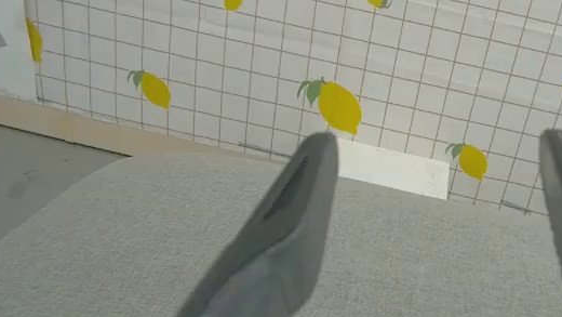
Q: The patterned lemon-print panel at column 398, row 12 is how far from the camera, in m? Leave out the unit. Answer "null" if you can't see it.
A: 0.859
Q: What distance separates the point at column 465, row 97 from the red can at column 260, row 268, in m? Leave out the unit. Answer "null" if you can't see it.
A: null
